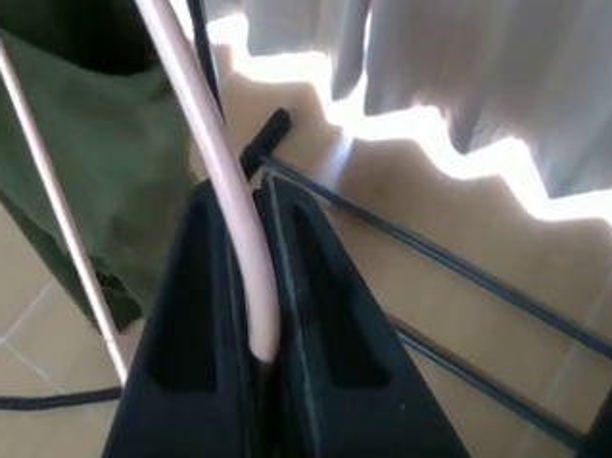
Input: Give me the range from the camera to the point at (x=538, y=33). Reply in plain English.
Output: The point at (x=538, y=33) appears at a camera distance of 88.8 cm.
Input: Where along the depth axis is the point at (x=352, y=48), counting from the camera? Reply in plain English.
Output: The distance between the lens and the point at (x=352, y=48) is 104.5 cm.
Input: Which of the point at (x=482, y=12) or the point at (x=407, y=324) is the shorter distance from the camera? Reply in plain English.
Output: Of the two, the point at (x=482, y=12) and the point at (x=407, y=324), the one nearest the camera is the point at (x=482, y=12).
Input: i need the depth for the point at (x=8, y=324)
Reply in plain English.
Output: The range from the camera to the point at (x=8, y=324) is 105.7 cm.
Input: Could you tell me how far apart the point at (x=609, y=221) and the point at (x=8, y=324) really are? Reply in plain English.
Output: In the real scene, the point at (x=609, y=221) and the point at (x=8, y=324) are separated by 104.4 cm, point to point.
